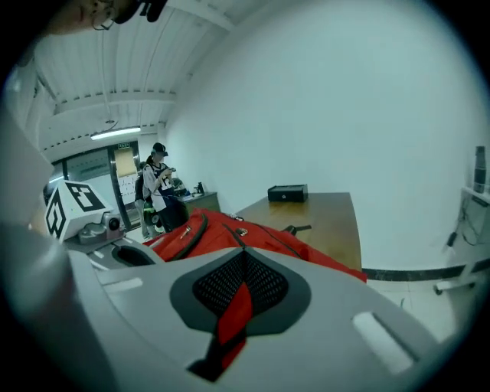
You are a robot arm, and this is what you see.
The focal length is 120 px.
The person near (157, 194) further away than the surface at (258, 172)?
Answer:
Yes
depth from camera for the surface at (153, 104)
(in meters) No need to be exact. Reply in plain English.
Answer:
1.81 m.
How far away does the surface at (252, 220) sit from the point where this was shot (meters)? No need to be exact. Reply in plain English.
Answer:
It's 0.54 m away.
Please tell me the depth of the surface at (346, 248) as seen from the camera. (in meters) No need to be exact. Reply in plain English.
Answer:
It's 0.24 m away.
